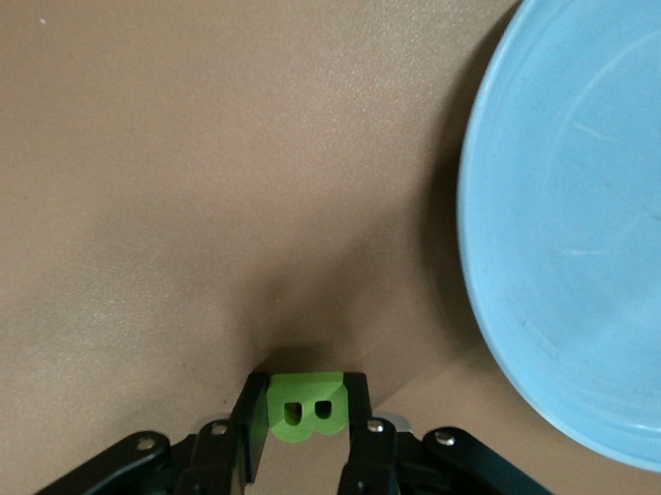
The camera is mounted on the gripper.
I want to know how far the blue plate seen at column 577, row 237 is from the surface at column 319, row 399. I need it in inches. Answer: The distance is about 4.4 in.
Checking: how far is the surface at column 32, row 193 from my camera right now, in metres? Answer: Roughly 0.141 m.
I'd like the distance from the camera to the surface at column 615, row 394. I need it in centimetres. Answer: 15.3 cm from the camera.
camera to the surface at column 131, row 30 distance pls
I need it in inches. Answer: Its depth is about 5.2 in.
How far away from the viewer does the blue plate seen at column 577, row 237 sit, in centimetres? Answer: Looks like 14.6 cm.
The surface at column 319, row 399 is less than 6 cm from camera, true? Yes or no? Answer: no
